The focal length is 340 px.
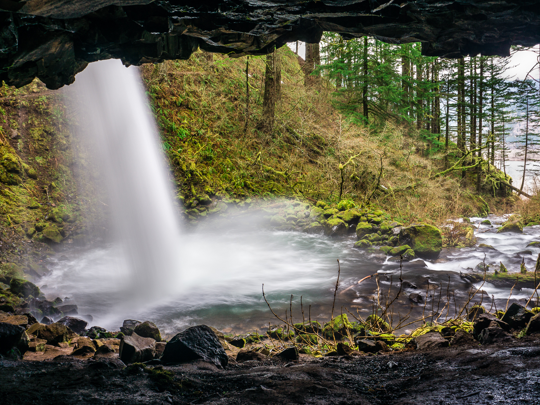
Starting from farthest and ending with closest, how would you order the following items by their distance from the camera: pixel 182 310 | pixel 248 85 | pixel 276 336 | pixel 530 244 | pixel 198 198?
pixel 248 85
pixel 198 198
pixel 530 244
pixel 182 310
pixel 276 336

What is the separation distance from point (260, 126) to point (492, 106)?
1900 cm

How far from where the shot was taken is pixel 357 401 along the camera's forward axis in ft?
8.09

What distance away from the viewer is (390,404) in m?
2.37

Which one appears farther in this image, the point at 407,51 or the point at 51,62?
the point at 407,51

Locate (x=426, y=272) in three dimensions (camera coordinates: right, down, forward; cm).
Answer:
(417, 185, 891)

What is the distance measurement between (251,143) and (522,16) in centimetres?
1353

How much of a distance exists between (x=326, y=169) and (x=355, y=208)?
235cm

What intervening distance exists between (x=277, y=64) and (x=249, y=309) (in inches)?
494

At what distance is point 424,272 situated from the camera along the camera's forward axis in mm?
8909

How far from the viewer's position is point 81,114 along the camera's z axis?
13.0 m

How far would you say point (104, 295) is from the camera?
302 inches

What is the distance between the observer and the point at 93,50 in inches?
139

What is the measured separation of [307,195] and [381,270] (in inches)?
248

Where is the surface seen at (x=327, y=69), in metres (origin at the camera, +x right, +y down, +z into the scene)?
(3.40, -7.80, 19.93)

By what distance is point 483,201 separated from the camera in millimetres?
20895

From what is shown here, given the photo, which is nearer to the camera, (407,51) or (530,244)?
(530,244)

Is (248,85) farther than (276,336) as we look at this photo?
Yes

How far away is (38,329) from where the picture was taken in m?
4.41

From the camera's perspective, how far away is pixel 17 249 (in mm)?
8334

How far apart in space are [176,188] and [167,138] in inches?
92.3

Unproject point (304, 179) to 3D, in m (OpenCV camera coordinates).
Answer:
(1.59, -1.07, 15.48)

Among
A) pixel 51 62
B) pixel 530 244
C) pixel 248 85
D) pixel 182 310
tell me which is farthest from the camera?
pixel 248 85
